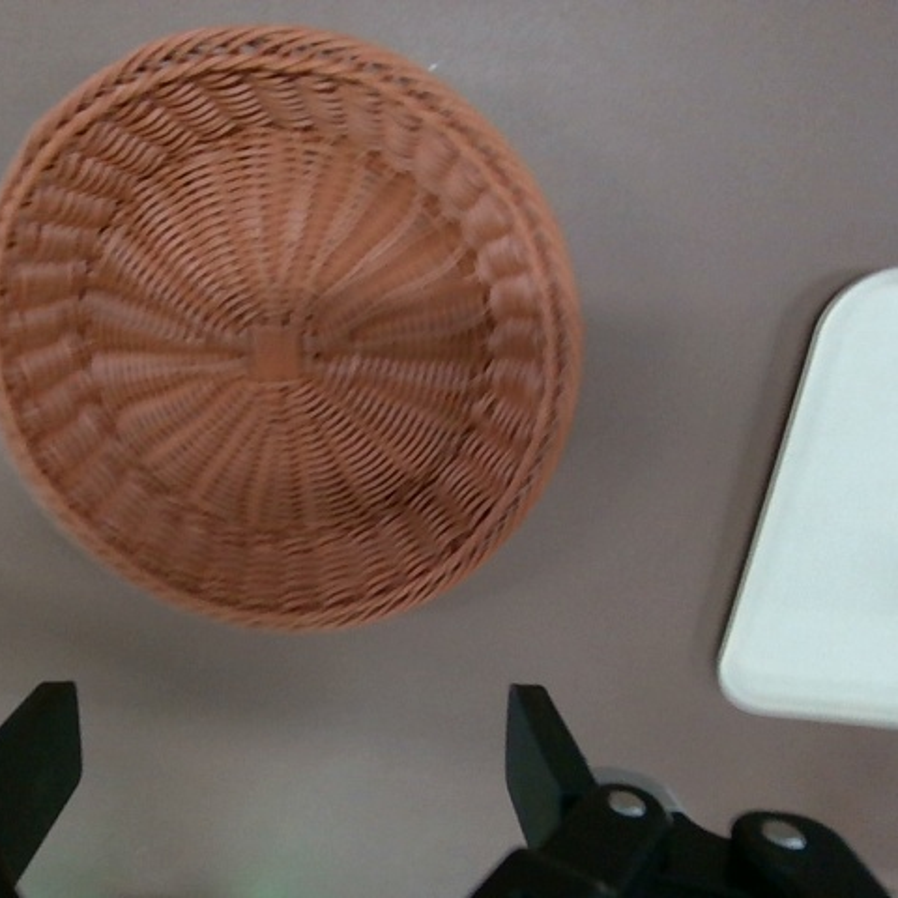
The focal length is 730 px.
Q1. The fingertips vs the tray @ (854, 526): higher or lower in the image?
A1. lower

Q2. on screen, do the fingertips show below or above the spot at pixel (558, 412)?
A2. below

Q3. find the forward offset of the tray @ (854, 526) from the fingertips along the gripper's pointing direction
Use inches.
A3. about 9.5 inches

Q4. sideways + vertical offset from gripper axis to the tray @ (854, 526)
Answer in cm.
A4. right: 29.7 centimetres, then down: 2.7 centimetres

